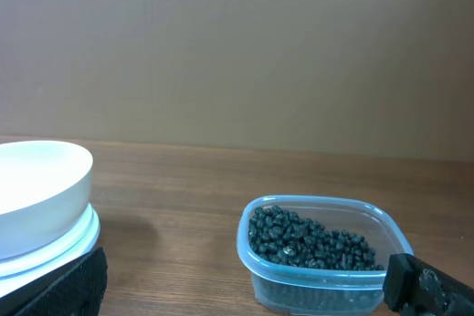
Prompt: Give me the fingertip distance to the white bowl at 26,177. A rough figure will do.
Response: 39 cm

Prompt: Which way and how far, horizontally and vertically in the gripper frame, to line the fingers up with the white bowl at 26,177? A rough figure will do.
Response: 28 cm left, 10 cm down

